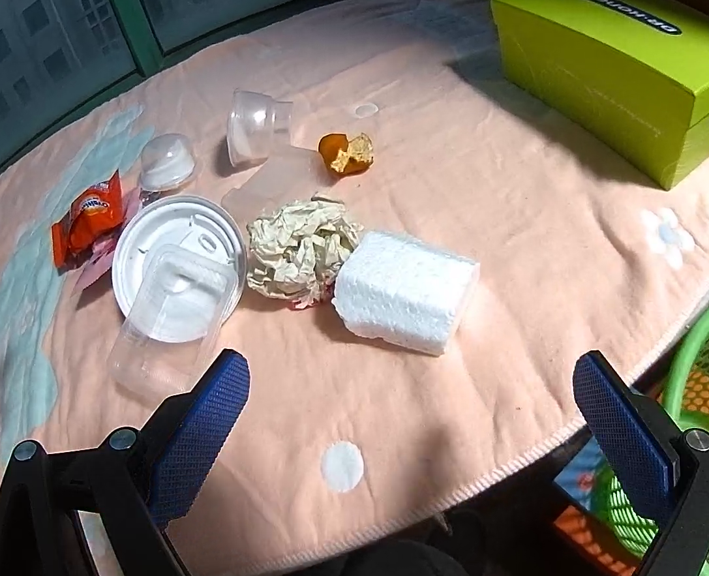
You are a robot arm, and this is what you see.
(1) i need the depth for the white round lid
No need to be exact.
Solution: 25 cm
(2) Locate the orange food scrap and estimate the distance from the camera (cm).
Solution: (346,153), 28 cm
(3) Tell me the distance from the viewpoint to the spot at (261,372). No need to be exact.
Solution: 22 cm
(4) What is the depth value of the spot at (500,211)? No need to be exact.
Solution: 24 cm
